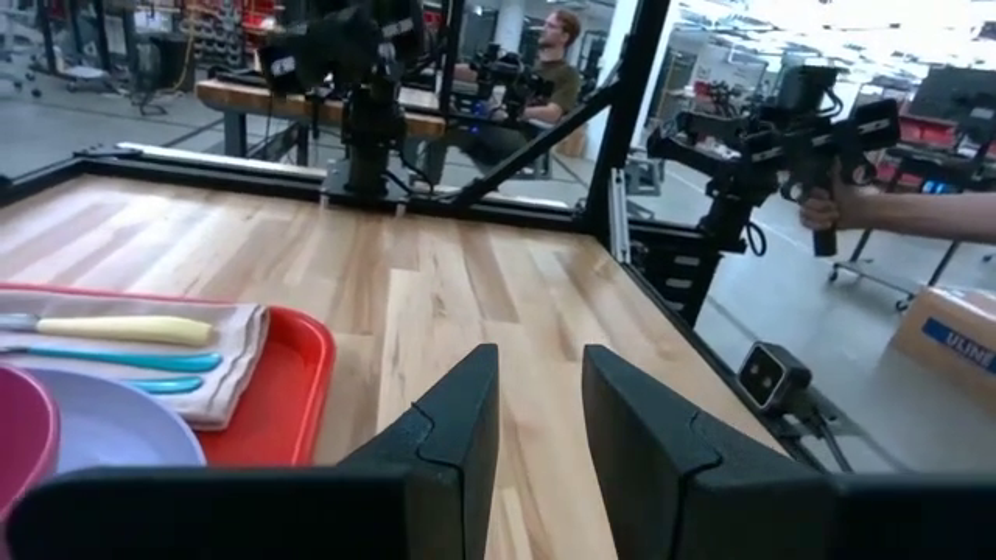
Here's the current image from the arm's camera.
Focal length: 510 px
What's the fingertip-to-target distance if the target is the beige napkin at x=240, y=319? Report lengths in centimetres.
Right now, the beige napkin is 34.8 cm from the gripper tips.
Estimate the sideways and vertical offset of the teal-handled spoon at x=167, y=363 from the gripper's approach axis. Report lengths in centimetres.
The in-plane displacement from the gripper axis to the teal-handled spoon at x=167, y=363 amounts to 24.1 cm to the left and 11.3 cm down.
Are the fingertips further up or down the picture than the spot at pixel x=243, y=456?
The fingertips are further up in the picture.
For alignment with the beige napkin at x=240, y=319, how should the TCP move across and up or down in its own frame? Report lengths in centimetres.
To line the gripper up with the beige napkin at x=240, y=319 in its own frame, it should move 21.2 cm to the left and 10.2 cm down.
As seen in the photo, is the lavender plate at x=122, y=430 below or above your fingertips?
In the photo, the lavender plate at x=122, y=430 is below the fingertips.
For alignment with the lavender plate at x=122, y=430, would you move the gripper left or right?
To reach the lavender plate, the hand has to go left.
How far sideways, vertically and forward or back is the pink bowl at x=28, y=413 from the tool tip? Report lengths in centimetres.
The end effector reaches the pink bowl with its fingertips after moving 20.1 cm to the left, 6.2 cm down and 7.4 cm forward.
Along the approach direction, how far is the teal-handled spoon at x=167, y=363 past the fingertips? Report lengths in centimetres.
In the gripper's forward direction, the gap from the tips to the teal-handled spoon at x=167, y=363 measures 20.8 cm.
